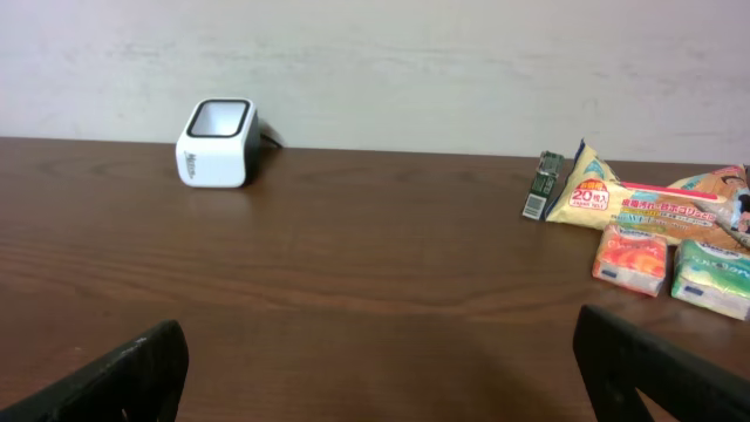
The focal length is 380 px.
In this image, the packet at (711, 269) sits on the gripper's right.
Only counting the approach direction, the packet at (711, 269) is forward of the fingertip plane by 21.0 centimetres.
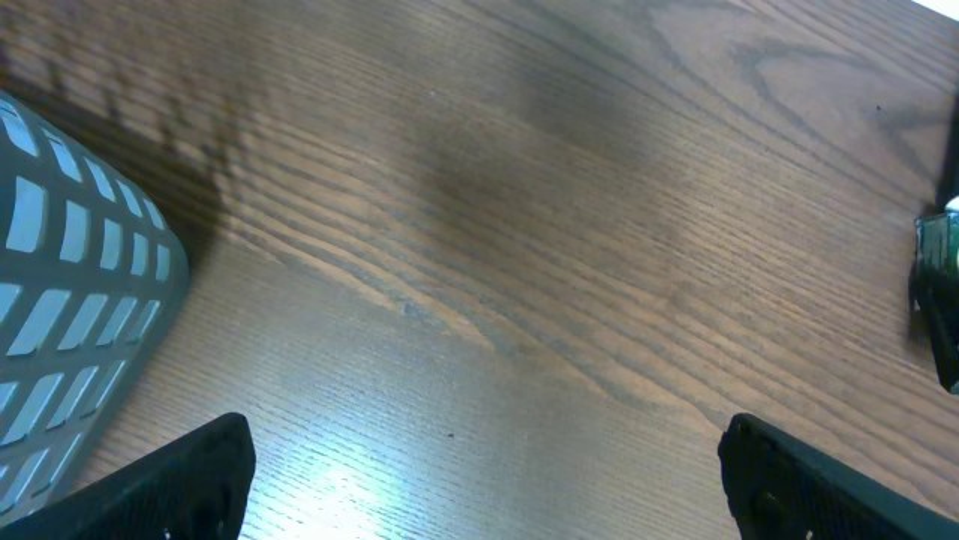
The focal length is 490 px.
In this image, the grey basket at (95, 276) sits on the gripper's left.
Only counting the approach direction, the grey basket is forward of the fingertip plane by 9.4 centimetres.
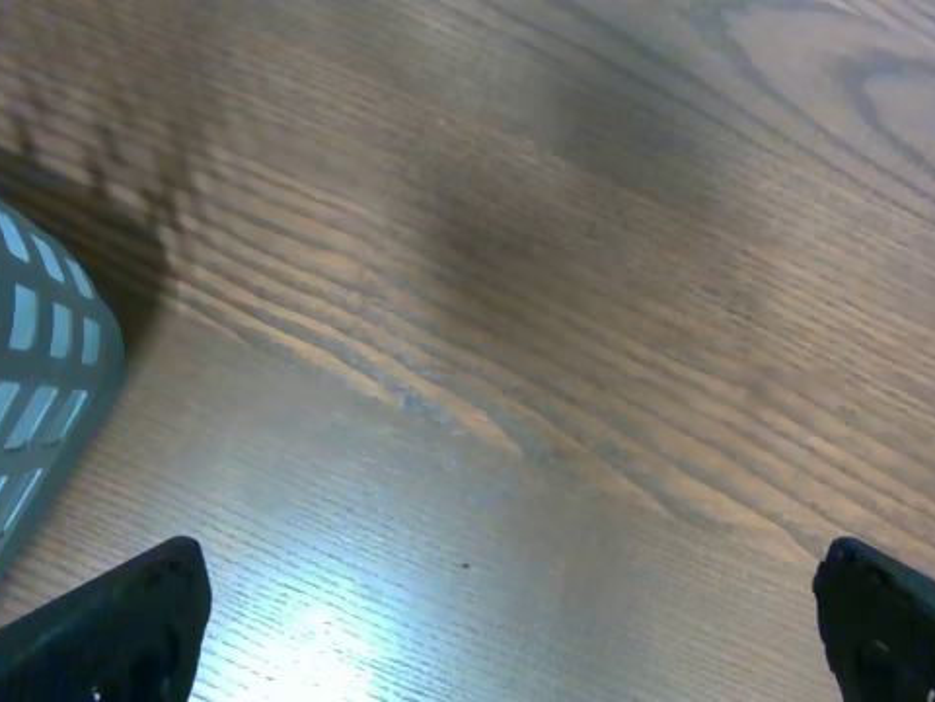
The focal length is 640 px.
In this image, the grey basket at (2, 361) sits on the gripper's left.
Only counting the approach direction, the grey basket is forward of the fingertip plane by 9.4 centimetres.
